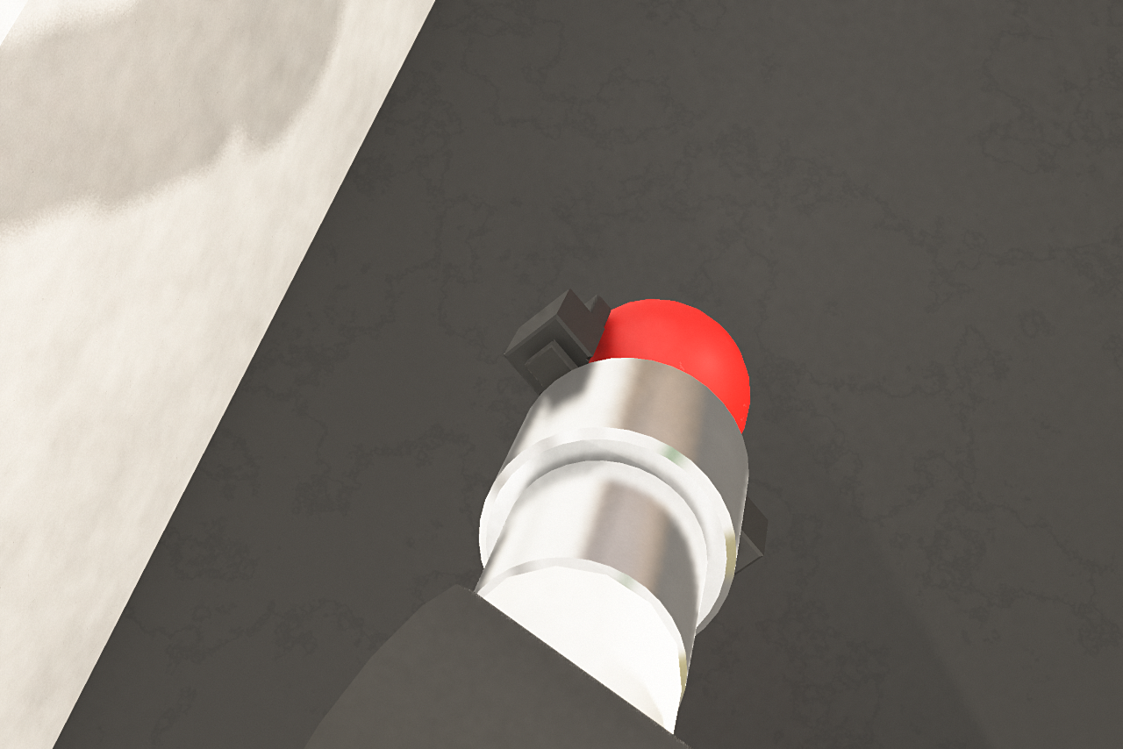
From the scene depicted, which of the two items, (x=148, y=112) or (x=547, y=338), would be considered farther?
(x=148, y=112)

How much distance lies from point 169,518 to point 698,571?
52.0 centimetres

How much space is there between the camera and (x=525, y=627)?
0.39 m

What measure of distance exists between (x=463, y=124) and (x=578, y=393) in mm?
528

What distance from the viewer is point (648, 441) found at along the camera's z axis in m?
0.48

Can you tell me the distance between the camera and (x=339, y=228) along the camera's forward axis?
0.99 metres

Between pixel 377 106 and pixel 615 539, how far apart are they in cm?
62.3

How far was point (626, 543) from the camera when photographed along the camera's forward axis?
0.44 m

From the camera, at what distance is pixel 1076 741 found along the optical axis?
0.87m

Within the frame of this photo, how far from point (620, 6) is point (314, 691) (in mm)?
445

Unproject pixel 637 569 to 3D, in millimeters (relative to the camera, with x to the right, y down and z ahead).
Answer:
(19, 48, 427)

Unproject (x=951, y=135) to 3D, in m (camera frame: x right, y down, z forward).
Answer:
(0.226, -0.139, 1.006)

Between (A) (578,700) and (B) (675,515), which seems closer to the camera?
(A) (578,700)

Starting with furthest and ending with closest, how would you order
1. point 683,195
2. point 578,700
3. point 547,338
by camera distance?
1. point 683,195
2. point 547,338
3. point 578,700

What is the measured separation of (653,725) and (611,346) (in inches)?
9.44

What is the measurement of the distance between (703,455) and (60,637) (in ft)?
1.50

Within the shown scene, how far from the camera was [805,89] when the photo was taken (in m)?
1.02

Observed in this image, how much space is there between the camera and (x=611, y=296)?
969 mm

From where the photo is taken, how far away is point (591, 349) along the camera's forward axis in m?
0.55

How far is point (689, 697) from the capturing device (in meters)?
0.88

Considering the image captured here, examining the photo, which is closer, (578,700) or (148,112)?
(578,700)

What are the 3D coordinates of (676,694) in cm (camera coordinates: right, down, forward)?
(2.8, 7.7, 41.8)

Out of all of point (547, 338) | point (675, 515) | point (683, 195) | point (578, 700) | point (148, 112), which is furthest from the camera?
point (683, 195)
